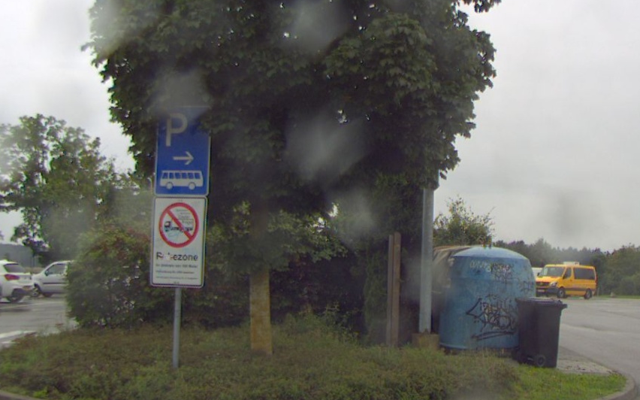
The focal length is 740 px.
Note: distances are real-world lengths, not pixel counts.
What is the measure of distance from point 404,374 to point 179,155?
10.3 ft

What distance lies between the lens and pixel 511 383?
8119mm

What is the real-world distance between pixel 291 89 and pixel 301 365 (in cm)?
270

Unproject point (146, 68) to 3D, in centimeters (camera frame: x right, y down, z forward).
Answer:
(-170, -124, 745)

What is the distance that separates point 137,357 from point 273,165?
2.47 meters

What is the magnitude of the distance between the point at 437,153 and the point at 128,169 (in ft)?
10.7

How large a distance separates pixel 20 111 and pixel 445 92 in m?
65.2

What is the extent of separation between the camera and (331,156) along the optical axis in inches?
304

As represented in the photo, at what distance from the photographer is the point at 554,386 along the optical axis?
26.8 ft

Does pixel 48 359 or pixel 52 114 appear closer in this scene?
pixel 48 359

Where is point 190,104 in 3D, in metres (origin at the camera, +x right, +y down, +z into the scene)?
(-1.33, -0.94, 7.76)

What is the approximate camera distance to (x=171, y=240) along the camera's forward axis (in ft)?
25.3

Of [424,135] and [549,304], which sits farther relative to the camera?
[549,304]

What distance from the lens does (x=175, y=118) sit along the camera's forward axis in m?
7.78

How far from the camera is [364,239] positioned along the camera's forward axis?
1199cm

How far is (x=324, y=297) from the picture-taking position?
1344 centimetres

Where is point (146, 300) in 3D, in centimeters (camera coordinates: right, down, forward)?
(-272, 151, 1160)

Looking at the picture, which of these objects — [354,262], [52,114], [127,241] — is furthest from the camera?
[52,114]

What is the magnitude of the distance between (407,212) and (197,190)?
4.92 metres

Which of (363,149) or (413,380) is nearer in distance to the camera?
(413,380)

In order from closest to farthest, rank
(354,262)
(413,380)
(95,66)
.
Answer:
(413,380) → (95,66) → (354,262)

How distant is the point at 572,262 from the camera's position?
5081 centimetres

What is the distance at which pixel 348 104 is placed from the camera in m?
7.18
